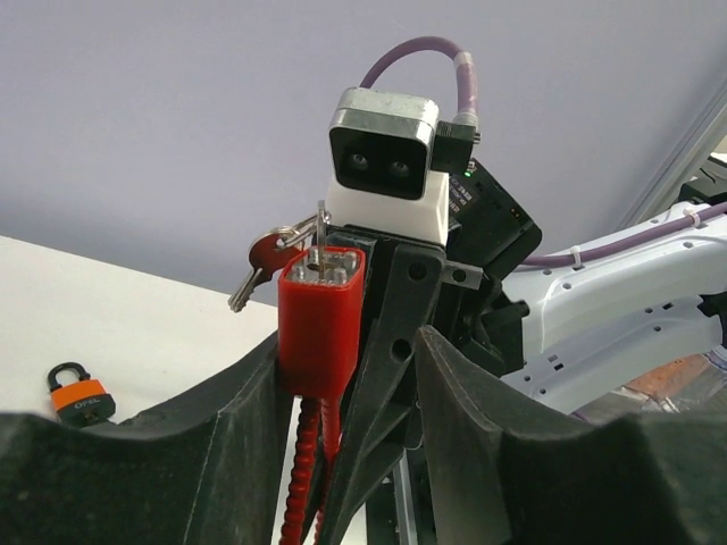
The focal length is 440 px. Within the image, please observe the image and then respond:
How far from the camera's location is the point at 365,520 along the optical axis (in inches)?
17.47

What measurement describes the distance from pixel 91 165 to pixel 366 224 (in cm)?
55.4

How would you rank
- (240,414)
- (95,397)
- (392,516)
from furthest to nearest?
(392,516) → (95,397) → (240,414)

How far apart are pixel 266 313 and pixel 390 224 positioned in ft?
1.584

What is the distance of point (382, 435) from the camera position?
0.185m

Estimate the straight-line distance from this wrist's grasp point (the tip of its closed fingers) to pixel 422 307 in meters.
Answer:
0.041

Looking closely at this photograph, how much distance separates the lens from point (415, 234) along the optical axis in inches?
7.73

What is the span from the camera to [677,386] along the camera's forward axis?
854 millimetres

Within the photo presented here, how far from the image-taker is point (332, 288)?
0.111 meters

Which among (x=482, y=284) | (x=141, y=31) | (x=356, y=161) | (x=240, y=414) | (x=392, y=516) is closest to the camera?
(x=240, y=414)

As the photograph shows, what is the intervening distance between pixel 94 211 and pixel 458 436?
68.4cm

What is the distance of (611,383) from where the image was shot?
391mm

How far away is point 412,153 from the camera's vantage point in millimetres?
173

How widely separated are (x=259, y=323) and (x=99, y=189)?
29.0 centimetres

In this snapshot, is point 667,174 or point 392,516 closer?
point 392,516

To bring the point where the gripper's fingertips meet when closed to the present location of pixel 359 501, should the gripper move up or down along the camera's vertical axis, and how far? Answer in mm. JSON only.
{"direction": "down", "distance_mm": 72}

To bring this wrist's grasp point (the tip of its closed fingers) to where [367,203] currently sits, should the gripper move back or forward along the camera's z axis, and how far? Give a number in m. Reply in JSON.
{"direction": "forward", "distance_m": 0.049}

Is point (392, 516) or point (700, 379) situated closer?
point (392, 516)

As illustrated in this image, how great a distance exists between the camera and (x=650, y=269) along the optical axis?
0.324m

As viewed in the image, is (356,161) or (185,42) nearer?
(356,161)

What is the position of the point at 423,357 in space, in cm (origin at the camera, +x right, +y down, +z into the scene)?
(1.7, 2.4, 13.4)

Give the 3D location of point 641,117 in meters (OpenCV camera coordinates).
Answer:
(0.388, -0.226, 0.615)

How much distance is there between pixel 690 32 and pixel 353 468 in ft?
2.303

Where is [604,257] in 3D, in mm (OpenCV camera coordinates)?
(184, -16, 339)

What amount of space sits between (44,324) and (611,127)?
0.771 meters

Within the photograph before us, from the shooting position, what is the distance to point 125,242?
0.652m

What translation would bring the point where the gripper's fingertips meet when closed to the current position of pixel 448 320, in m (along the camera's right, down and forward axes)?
(0.044, 0.003, 0.069)
